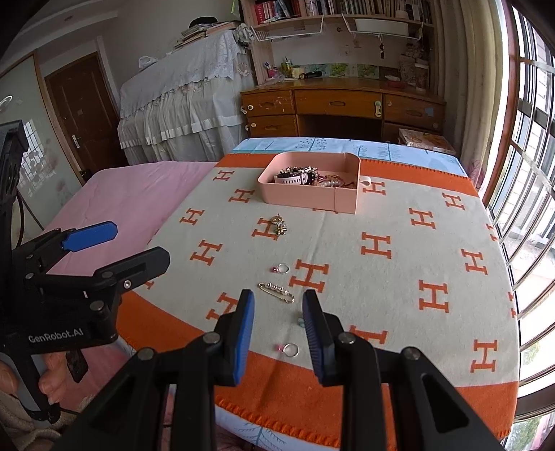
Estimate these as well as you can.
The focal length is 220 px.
Along the camera's viewing axis, the surface at (376, 195) is 381 millimeters out.
A string stretched from the surface at (393, 90) to the surface at (308, 229) would measure 1015 millimeters.
Of the surface at (263, 104) and the surface at (399, 250), the more remote from the camera is the surface at (263, 104).
Looking through the camera, the surface at (459, 293) is about 212 millimeters away.
The distance between the camera and the surface at (308, 229) comes out to 347 millimeters.
